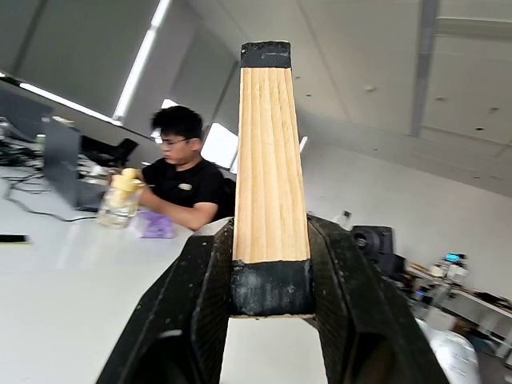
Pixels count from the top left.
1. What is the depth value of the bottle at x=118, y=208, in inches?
29.3
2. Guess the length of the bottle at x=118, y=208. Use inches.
7.4
